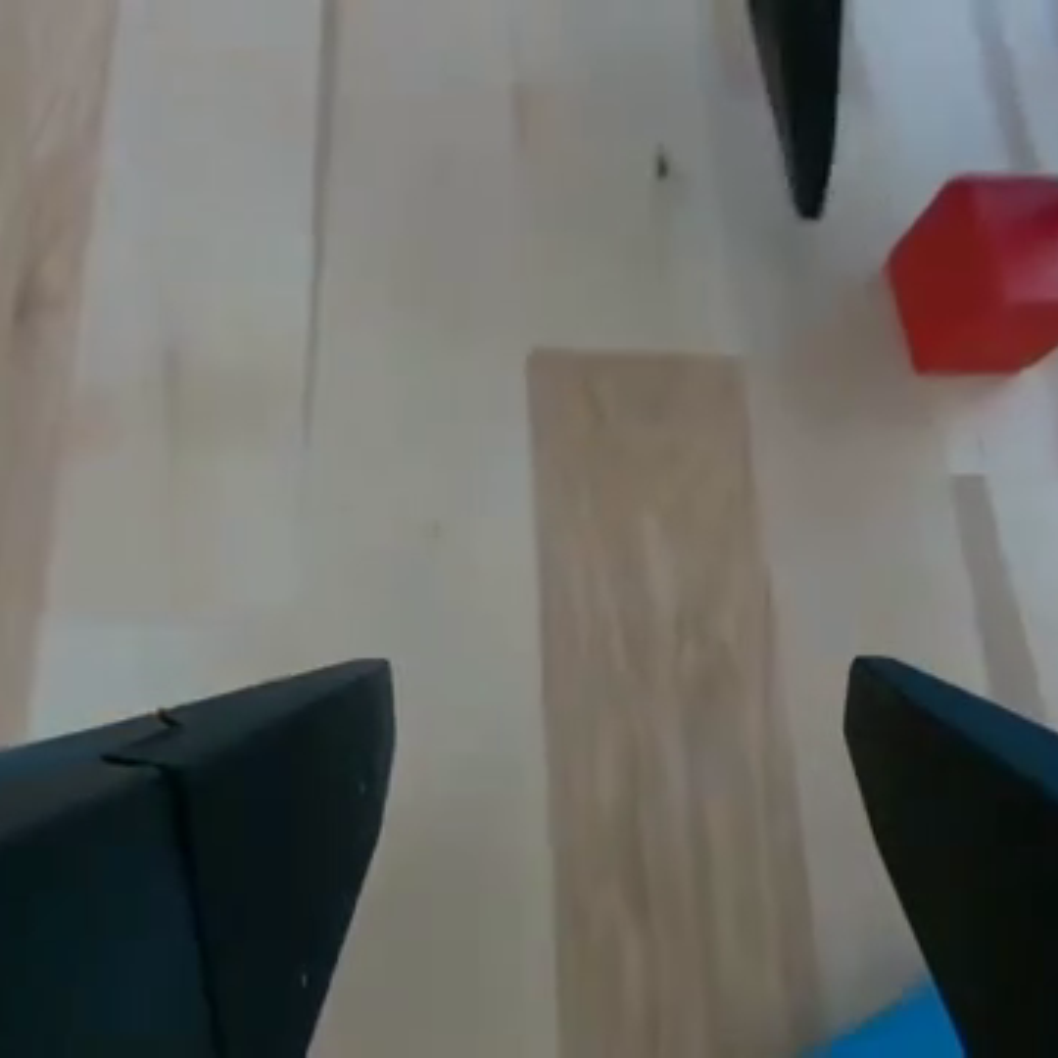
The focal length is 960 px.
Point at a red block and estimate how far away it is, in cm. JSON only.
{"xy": [1000, 268], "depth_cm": 19.0}
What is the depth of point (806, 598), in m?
0.189
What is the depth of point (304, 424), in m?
0.184
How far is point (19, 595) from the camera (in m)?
0.164
